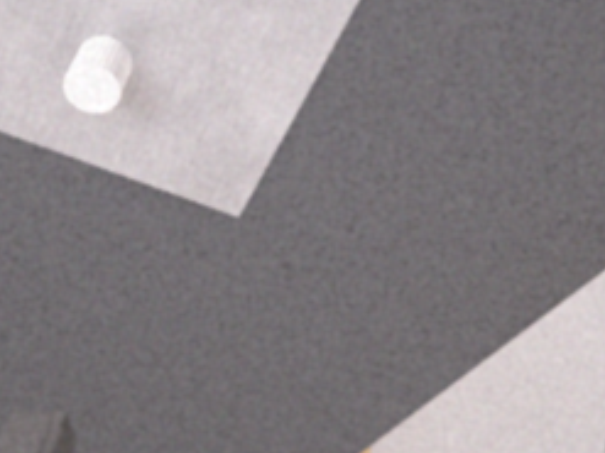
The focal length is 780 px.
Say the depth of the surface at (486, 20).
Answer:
About 0.330 m
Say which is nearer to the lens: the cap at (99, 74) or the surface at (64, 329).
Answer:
The cap at (99, 74)
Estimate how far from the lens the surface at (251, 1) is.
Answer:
About 0.325 m
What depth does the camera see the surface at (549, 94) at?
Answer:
About 0.354 m
